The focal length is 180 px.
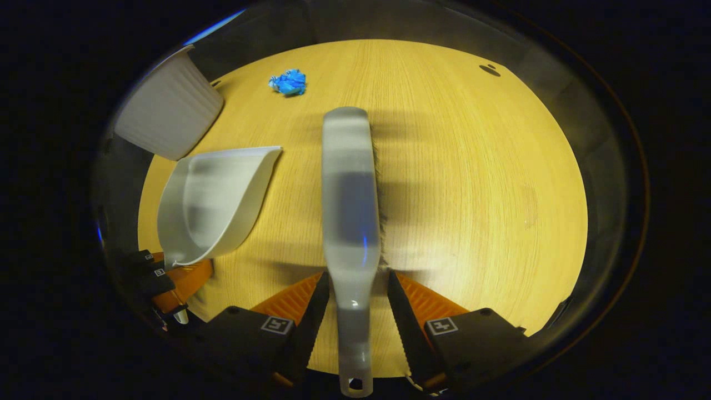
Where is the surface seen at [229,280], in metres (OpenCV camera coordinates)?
(-0.158, 0.108, 0.159)

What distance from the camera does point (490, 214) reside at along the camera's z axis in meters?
0.15

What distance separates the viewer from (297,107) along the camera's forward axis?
0.21m

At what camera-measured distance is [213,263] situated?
16.6 cm

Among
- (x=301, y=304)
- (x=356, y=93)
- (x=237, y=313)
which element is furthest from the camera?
(x=356, y=93)

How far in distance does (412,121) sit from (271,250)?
0.739 feet

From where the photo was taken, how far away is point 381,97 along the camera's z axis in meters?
0.20

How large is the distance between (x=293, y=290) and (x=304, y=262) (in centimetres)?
5.1

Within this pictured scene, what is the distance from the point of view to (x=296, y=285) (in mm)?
114

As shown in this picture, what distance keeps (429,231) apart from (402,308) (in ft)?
0.28

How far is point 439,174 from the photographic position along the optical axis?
164 millimetres

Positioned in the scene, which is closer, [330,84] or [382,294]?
[382,294]

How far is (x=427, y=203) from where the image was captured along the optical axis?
0.16m

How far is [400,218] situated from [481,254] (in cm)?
9.8

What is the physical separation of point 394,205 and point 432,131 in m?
0.11

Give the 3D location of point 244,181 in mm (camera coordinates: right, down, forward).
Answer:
(-138, -32, 186)

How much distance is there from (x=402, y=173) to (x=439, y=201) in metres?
0.05

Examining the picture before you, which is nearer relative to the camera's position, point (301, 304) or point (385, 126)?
point (301, 304)

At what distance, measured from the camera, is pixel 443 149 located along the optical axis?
16.9 cm

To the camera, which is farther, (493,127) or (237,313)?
(493,127)

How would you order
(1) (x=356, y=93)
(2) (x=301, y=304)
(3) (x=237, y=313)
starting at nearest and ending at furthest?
1. (3) (x=237, y=313)
2. (2) (x=301, y=304)
3. (1) (x=356, y=93)

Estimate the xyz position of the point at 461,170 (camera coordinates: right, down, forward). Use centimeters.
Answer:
(11.1, -4.0, 16.2)

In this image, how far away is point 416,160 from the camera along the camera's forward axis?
0.17m
